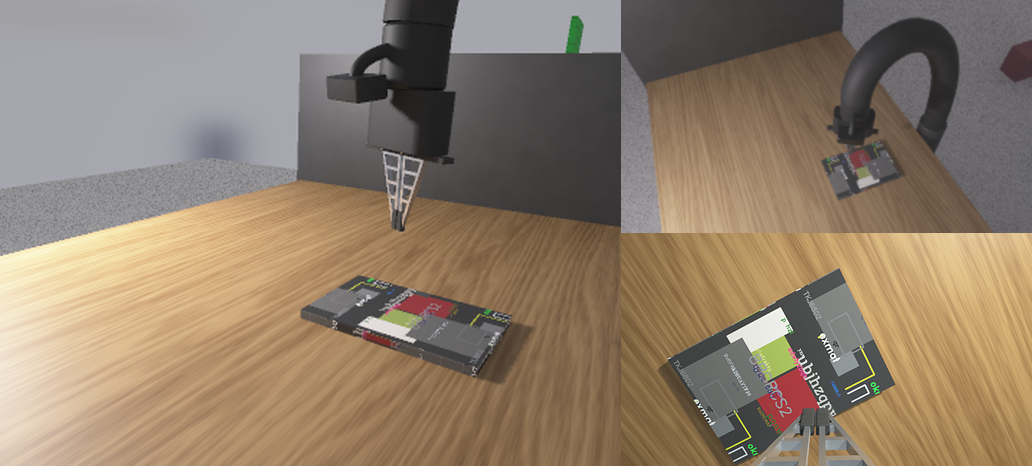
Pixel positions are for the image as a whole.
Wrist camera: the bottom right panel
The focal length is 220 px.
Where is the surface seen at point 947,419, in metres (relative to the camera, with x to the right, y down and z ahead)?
(0.144, 0.083, 0.264)

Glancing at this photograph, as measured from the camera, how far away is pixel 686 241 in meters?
0.224

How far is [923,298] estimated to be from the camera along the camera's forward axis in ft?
0.790

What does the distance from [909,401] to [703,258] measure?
0.273 metres

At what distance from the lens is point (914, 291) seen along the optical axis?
239mm

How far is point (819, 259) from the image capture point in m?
0.231

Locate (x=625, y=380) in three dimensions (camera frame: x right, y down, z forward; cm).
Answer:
(-22.1, 3.4, 24.4)

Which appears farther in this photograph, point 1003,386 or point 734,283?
point 1003,386

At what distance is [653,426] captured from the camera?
25.3 centimetres

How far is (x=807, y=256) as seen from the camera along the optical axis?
23.0cm

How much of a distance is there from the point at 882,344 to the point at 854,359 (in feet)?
0.122

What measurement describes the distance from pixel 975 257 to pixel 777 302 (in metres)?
0.215

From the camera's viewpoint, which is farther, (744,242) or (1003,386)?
(1003,386)

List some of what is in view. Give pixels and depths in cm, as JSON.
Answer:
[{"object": "book", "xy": [783, 366], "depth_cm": 23.6}]

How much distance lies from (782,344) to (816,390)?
62 millimetres

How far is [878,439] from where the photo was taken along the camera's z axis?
265mm

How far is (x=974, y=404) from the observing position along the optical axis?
262 millimetres
